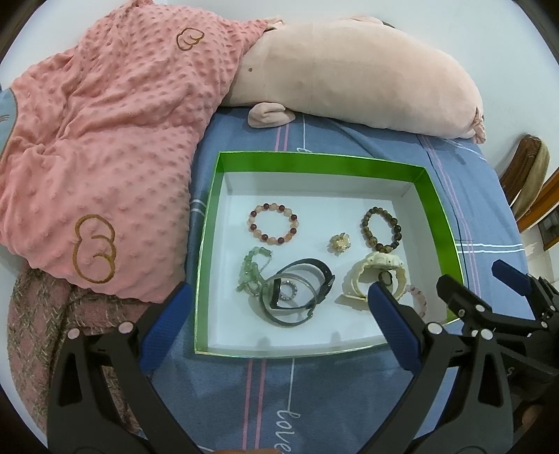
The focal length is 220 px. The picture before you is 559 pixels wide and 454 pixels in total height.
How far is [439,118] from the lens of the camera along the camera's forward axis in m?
0.314

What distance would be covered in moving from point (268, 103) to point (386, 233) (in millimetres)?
284

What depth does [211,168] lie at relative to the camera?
0.299 metres

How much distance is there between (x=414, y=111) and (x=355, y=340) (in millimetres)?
403

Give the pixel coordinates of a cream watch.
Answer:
(375, 279)

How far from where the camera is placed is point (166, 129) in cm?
25.4

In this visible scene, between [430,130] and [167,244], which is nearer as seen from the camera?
[167,244]

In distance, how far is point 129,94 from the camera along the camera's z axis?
0.186m

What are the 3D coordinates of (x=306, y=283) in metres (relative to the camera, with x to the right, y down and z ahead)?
(0.027, 0.060, 0.206)

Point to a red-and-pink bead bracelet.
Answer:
[272, 222]

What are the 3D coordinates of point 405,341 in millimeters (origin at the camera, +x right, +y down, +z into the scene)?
(50, 47, 65)

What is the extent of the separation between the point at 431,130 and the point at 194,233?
501 mm

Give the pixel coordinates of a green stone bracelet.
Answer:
(252, 271)

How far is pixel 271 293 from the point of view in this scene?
202 millimetres

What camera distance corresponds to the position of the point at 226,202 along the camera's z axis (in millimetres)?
276

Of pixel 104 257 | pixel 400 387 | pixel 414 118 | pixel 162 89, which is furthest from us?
pixel 414 118

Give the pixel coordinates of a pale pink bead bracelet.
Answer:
(416,296)

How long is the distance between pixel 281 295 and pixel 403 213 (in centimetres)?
21.9

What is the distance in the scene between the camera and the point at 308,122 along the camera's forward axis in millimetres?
377

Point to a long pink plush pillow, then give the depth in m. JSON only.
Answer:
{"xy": [349, 73], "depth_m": 0.291}

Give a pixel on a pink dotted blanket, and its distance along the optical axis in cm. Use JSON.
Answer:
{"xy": [105, 147], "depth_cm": 16.0}

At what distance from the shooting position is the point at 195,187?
27.8 cm

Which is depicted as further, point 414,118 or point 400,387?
point 414,118
